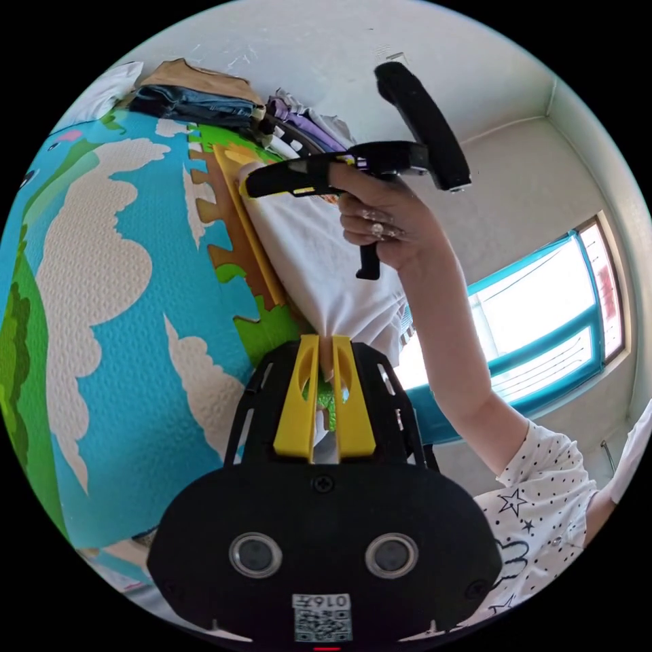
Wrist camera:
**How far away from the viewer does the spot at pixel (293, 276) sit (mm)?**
Seen from the camera, the spot at pixel (293, 276) lies at a depth of 200 mm.

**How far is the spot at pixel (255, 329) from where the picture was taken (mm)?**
The depth of the spot at pixel (255, 329) is 162 mm.

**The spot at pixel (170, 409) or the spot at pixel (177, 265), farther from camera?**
In this photo, of the spot at pixel (170, 409) and the spot at pixel (177, 265), the more distant one is the spot at pixel (177, 265).

